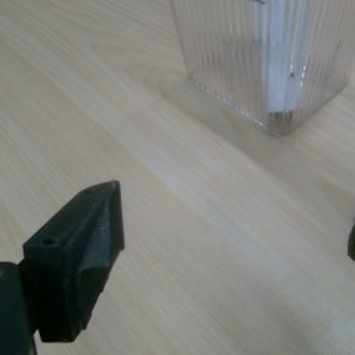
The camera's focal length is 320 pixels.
The toothbrush at (x=280, y=44) has a depth from the camera of 0.157 m.
The direct distance between the surface at (x=352, y=286) and the toothbrush at (x=280, y=44) works out to 0.125 m.
Along the camera's viewing axis, the surface at (x=308, y=234) is 0.168 m out.
Measured from the camera, the surface at (x=70, y=148) is 0.232 m away.
Out of the surface at (x=246, y=184) and the surface at (x=194, y=318), the one further from the camera is the surface at (x=246, y=184).
From the lens, the surface at (x=306, y=323) is about 0.144 m away.
The camera depth at the surface at (x=191, y=219) is 0.185 m.
The depth of the surface at (x=352, y=286) is 0.149 m.
